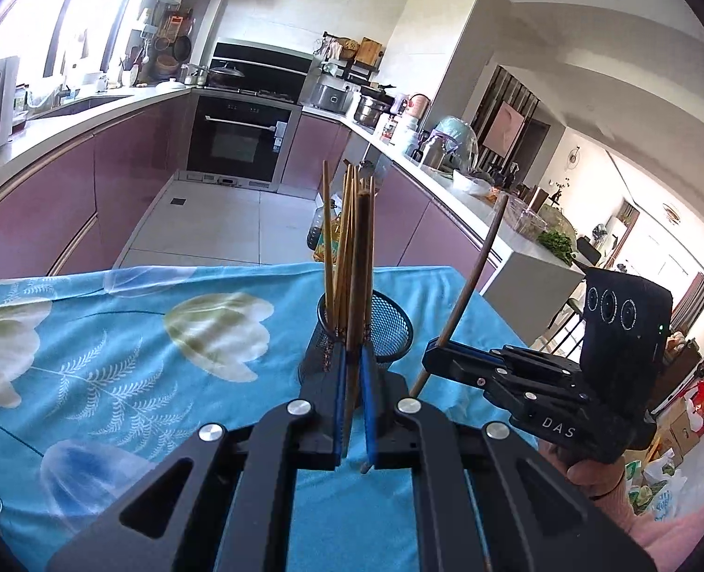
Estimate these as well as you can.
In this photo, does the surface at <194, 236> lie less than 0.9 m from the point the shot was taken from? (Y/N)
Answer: N.
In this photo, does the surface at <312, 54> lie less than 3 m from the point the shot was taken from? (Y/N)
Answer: Y.
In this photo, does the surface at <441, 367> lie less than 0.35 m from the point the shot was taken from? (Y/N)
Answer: Y.
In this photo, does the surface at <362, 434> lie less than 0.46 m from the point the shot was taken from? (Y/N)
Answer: Y.
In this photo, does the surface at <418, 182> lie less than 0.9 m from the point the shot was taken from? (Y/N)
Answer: N.
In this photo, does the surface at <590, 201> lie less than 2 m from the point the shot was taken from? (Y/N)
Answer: N.
